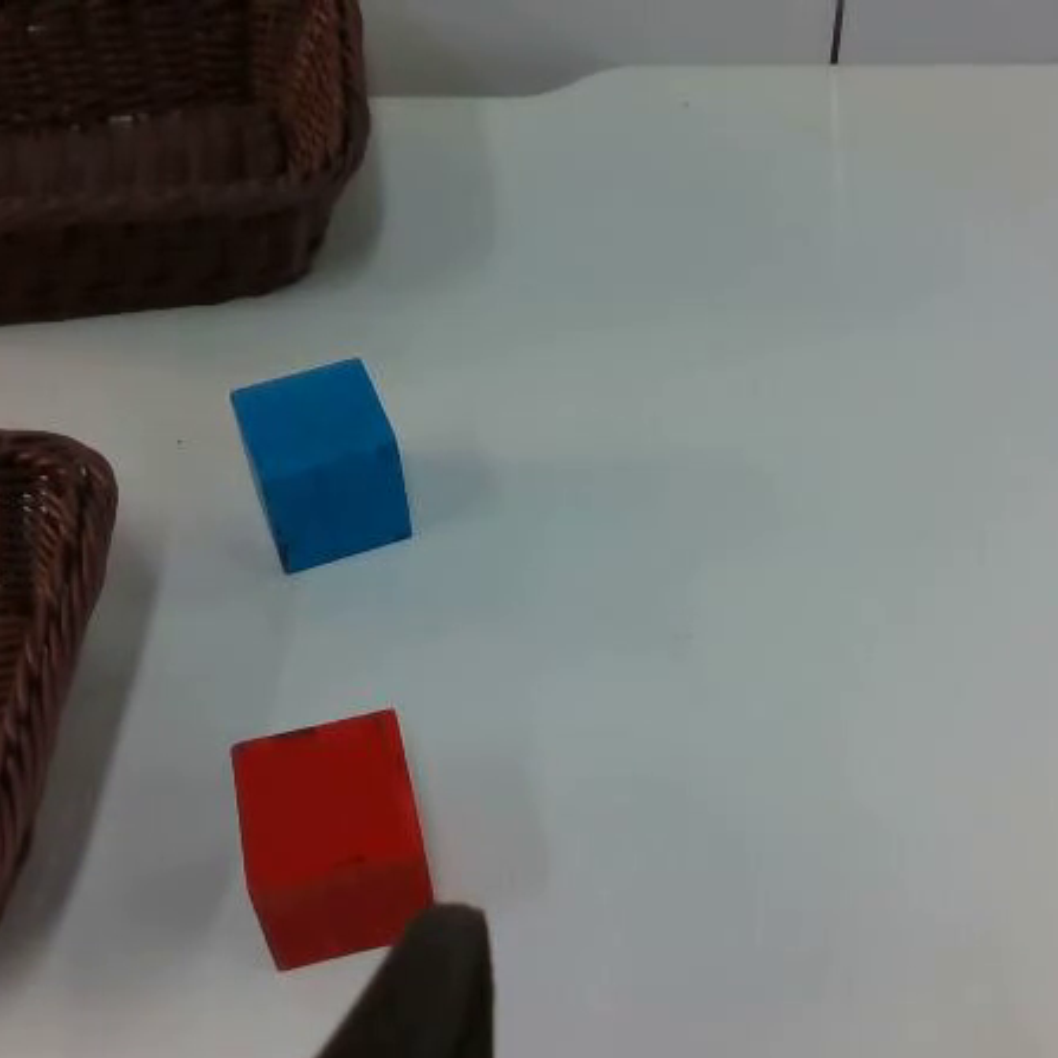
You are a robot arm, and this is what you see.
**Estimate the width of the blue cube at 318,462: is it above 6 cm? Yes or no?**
no

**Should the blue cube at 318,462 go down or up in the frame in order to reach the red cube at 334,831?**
down

